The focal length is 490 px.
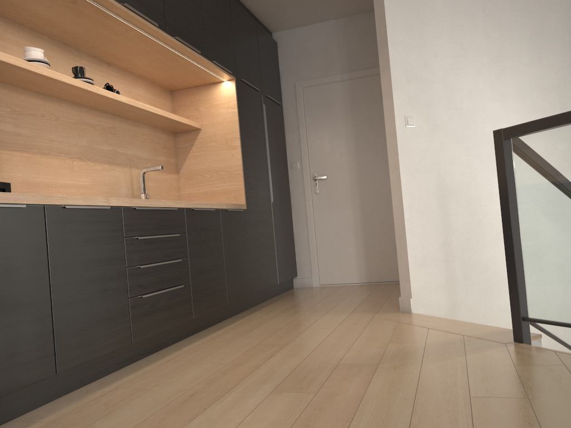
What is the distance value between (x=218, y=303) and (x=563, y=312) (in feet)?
6.89

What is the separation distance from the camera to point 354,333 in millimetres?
2788

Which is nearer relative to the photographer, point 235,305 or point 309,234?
point 235,305

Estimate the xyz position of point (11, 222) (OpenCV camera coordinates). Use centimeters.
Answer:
(-103, 3, 186)

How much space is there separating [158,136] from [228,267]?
1231 mm

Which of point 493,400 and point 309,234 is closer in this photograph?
point 493,400

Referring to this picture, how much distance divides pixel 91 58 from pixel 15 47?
0.63 meters

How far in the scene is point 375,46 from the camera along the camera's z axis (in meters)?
4.90

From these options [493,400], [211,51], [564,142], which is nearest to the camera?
[493,400]

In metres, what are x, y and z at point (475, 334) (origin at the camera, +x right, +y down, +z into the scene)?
(0.97, 0.62, 2.52)

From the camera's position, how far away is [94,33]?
116 inches

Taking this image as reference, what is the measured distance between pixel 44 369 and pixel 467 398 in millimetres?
1583

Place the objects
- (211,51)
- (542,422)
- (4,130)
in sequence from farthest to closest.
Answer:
(211,51) → (4,130) → (542,422)

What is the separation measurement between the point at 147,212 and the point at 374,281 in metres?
2.83

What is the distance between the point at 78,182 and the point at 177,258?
31.3 inches

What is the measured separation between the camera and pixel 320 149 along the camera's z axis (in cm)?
508

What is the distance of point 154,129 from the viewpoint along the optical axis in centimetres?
392

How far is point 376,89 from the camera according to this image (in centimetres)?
490

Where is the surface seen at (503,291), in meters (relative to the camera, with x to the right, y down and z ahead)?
(1.59, 0.57, 3.62)

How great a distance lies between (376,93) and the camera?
4898 millimetres

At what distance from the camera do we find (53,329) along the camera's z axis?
2011 mm

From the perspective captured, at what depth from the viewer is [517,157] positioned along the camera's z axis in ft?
7.44

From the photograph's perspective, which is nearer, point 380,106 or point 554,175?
point 554,175
